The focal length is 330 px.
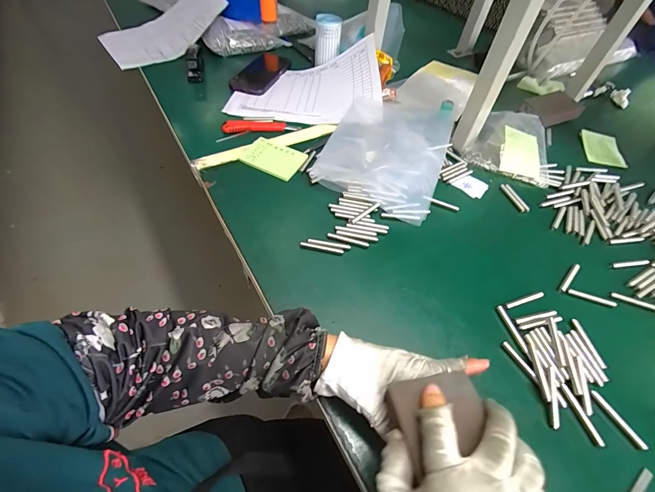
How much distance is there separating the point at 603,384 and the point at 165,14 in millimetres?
1180

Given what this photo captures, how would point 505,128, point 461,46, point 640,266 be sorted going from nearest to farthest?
point 640,266 → point 505,128 → point 461,46

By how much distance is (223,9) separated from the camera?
2.509 ft

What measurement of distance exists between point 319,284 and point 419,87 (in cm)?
53.7

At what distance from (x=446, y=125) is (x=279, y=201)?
1.112ft

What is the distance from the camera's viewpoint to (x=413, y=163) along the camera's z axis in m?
0.545

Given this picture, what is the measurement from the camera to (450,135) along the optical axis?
0.589 metres

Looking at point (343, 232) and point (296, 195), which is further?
point (296, 195)

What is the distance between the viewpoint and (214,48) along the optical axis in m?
0.762

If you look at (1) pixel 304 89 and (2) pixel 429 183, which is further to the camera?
(1) pixel 304 89

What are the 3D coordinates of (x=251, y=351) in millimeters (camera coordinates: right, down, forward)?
(-68, 96, 294)

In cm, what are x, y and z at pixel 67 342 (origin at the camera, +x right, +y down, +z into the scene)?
(-19.2, 7.1, 24.0)

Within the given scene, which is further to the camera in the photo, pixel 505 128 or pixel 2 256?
pixel 2 256

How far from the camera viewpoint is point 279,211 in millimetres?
485

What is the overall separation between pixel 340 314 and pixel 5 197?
79.14 inches

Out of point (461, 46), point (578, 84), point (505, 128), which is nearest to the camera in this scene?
point (505, 128)

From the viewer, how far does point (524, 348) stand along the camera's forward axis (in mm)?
367

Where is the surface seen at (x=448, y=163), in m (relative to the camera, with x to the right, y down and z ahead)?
(0.211, -0.143, 0.566)

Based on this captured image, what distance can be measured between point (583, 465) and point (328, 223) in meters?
0.376

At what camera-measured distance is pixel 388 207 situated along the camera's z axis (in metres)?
0.490

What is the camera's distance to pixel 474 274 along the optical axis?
0.429 meters

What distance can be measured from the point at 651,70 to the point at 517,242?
158.4 centimetres

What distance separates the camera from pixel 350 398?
283 mm
